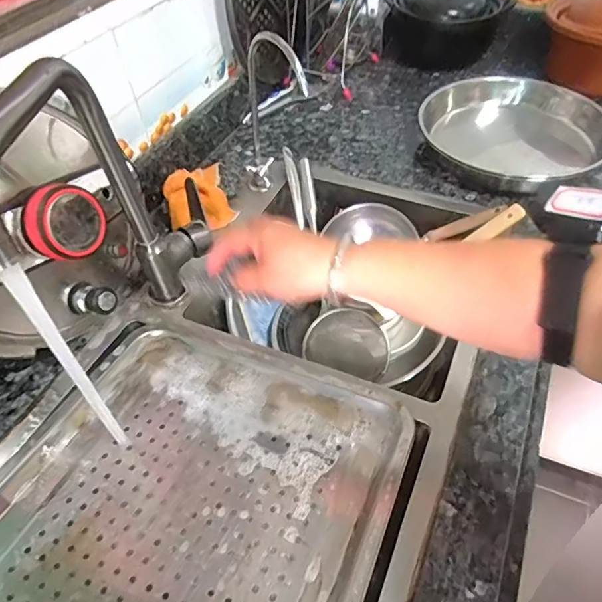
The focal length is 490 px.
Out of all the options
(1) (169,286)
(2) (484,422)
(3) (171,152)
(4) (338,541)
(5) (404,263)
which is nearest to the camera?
(5) (404,263)

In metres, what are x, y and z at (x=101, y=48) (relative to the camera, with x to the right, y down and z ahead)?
(-0.237, -0.302, 0.607)

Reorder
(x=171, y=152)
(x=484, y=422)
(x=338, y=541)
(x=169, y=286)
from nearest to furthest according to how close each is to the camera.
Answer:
(x=338, y=541), (x=484, y=422), (x=169, y=286), (x=171, y=152)

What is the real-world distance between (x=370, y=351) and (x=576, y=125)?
21.88 inches

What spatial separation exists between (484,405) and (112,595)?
1.248 feet

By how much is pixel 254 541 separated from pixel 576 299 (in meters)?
0.33

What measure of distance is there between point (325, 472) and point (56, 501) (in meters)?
0.24

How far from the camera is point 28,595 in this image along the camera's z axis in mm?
406

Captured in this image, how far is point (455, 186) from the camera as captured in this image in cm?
74.4

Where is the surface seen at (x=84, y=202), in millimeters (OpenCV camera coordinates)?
(-217, -100, 513)

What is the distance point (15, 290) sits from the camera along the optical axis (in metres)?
0.35

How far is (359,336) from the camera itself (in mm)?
674

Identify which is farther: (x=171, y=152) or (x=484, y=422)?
(x=171, y=152)

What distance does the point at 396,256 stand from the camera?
0.35m

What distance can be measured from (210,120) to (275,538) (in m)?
0.63

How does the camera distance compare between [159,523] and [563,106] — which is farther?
[563,106]

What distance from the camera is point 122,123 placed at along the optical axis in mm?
668

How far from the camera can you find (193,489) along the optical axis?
46.8 centimetres

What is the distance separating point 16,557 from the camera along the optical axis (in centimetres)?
42.8

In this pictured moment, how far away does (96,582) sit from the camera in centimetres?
41.2

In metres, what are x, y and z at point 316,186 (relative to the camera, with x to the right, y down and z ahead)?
(0.026, -0.184, 0.789)

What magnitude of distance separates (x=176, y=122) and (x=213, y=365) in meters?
0.40
